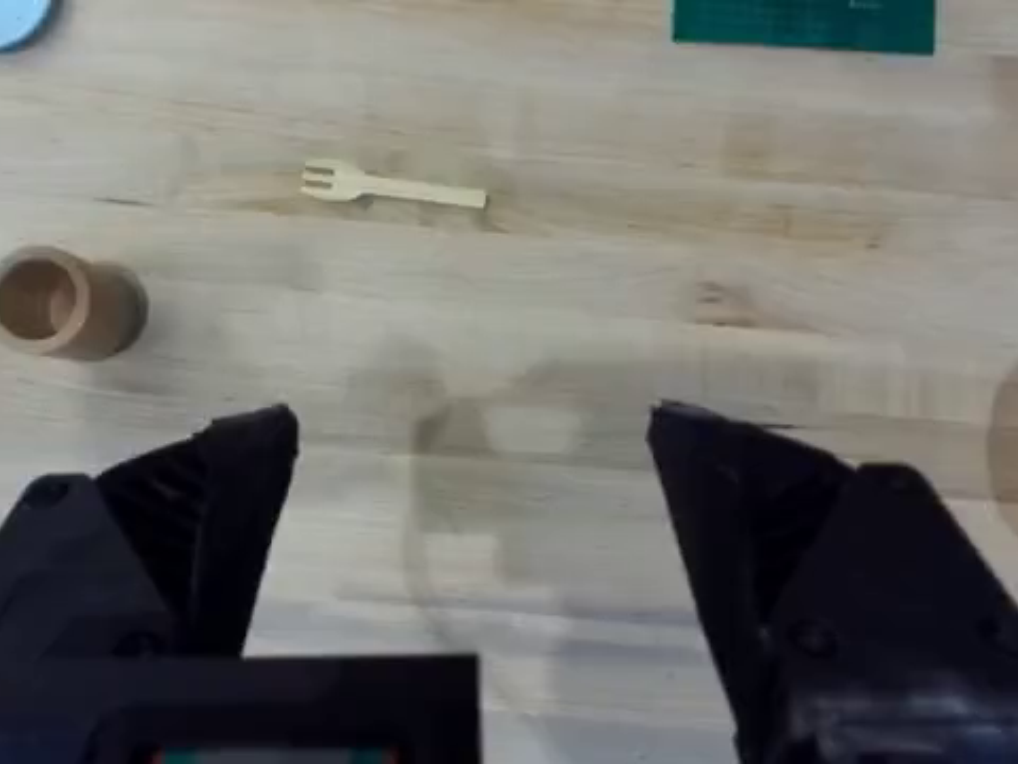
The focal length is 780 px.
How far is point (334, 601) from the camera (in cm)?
46.2
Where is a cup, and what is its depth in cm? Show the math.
Pixel: (64, 302)
Opposite edges: (57, 358), (73, 255)
Span in the image = √((73 - 57)² + (358 - 255)²) = 104 px
Actual span ≈ 5.5 cm
Depth = focal length × actual span / span in the image = 780 × 5.5 / 104 = 41.2 cm
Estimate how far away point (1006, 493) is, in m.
0.471
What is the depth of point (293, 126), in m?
0.477
